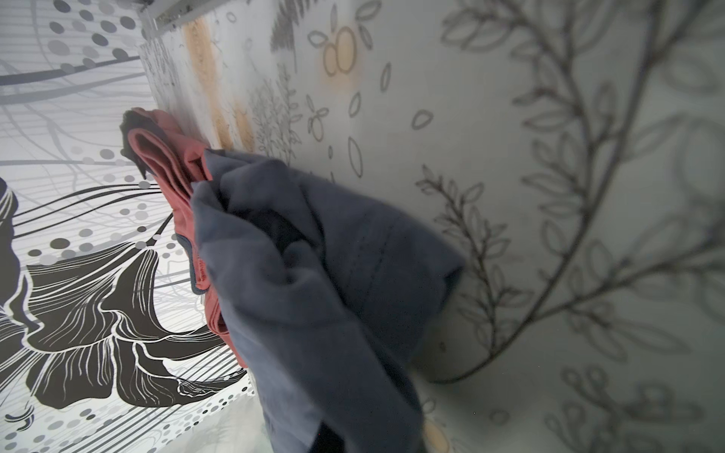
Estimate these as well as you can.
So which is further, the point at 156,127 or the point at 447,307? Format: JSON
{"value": "point at 156,127"}
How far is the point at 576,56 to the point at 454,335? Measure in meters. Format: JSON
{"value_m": 0.058}
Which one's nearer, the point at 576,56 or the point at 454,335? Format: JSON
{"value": "point at 576,56"}
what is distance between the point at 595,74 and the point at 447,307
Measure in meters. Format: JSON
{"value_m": 0.051}
